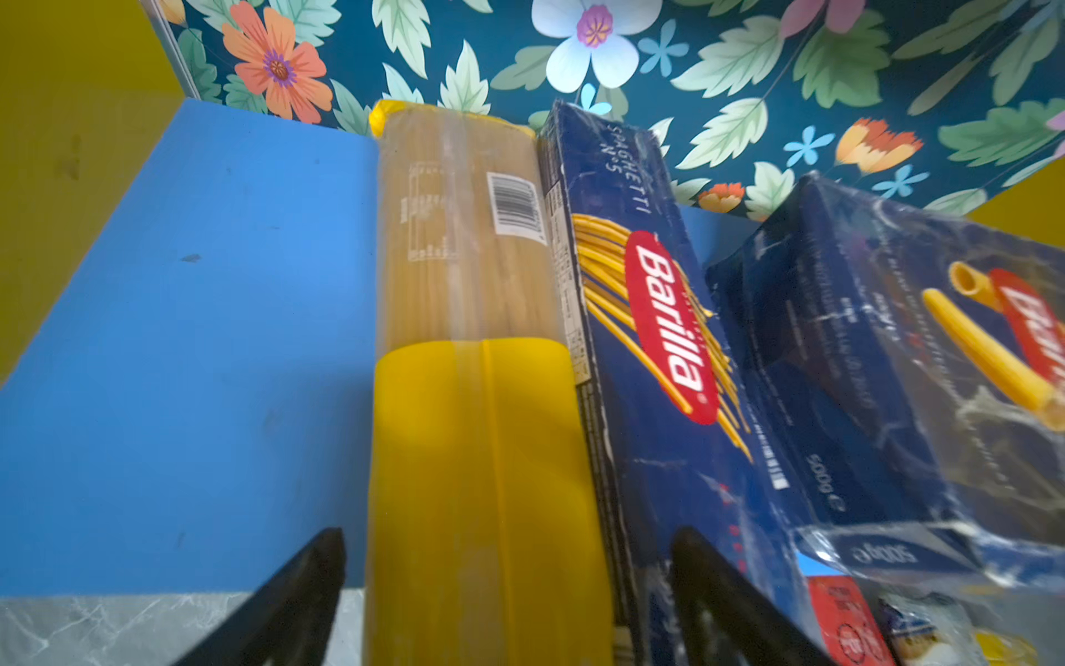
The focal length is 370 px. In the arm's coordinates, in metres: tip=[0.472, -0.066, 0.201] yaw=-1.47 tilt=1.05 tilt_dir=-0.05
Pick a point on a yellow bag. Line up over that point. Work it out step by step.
Yellow bag: at (472, 289)
Where the gripper would land: (502, 553)
Offset right in the image ≈ -0.012 m
Offset up in the image ≈ 0.081 m
Image right, in the arm's axes = (cos(yaw), sin(yaw)) = (cos(-1.47), sin(-1.47)) = (0.101, -0.995)
Image up, in the arm's axes = (-sin(yaw), cos(yaw)) = (0.995, 0.101)
Move = offset right * image right + offset up * image up = -0.012 * (0.101, -0.995) + 0.081 * (0.995, 0.101) = (0.079, 0.020) m
New position = tip + move = (0.472, -0.066) + (0.079, 0.020) = (0.551, -0.046) m
Length of the move = sqrt(0.079^2 + 0.020^2) = 0.081 m
Already lined up (within 0.02 m)? 0.081 >= 0.02, so no
